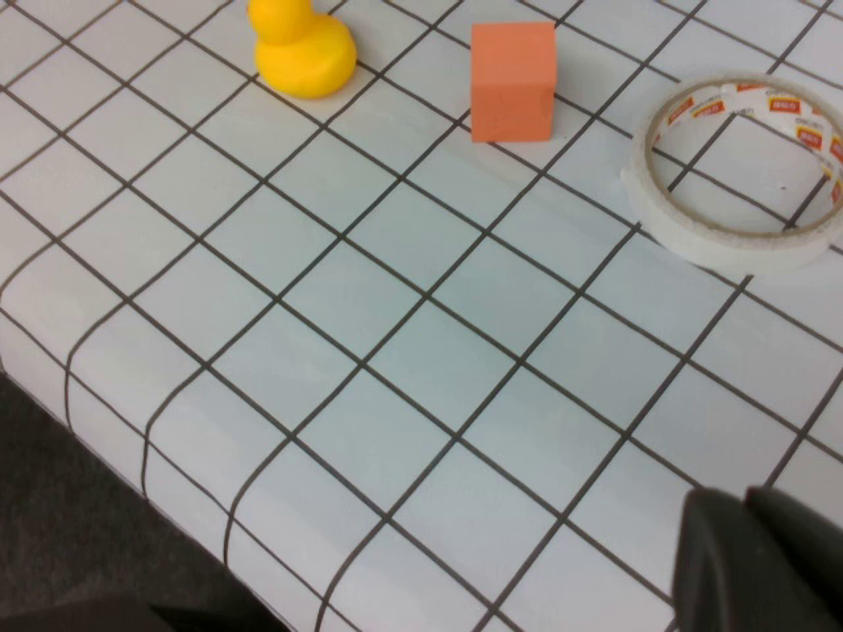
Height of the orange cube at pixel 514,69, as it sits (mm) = 37
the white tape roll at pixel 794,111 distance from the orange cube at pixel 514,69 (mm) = 124
